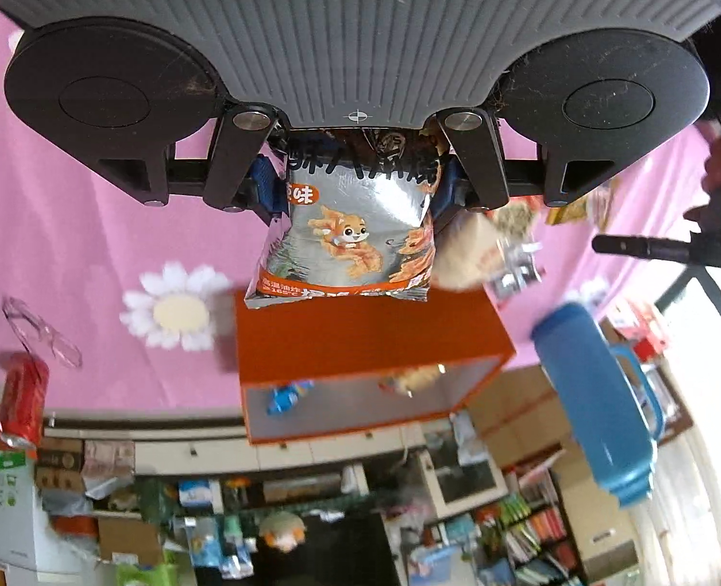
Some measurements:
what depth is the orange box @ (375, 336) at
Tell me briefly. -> Approximately 32.6 cm.
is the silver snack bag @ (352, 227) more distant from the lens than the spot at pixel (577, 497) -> No.
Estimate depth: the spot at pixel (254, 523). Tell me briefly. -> About 132.7 cm.
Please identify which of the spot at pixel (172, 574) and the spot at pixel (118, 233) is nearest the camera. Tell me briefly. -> Going with the spot at pixel (118, 233).
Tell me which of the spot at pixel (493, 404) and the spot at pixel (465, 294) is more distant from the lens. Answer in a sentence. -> My answer is the spot at pixel (493, 404).
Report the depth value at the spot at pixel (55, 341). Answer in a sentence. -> Its depth is about 30.0 cm.
